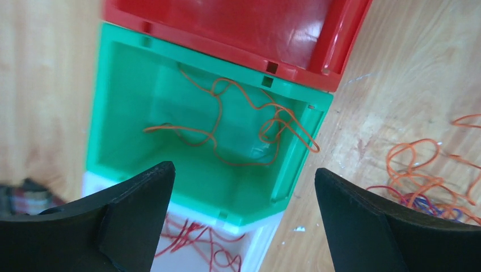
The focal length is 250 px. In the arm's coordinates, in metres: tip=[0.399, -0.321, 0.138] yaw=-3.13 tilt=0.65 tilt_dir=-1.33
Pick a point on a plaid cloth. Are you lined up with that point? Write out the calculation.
Plaid cloth: at (29, 198)
Going straight down, the gripper lands at: (262, 131)
Offset right in the image: about -0.296 m
Offset up in the image: about -0.102 m
Image right, in the arm's axes = (cos(yaw), sin(yaw)) = (cos(-3.13), sin(-3.13)) = (-1.000, -0.012)
Image up, in the arm's axes = (-sin(yaw), cos(yaw)) = (0.012, -1.000)
Move = offset right * image right + offset up * image up = -0.296 * (-1.000, -0.012) + (-0.102) * (0.012, -1.000) = (0.295, 0.106) m
Goal = tip + move = (0.399, -0.321) + (0.295, 0.106) = (0.694, -0.215) m
Length of the move = sqrt(0.295^2 + 0.106^2) = 0.313 m
Lined up (within 0.02 m)? 0.313 >= 0.02, so no
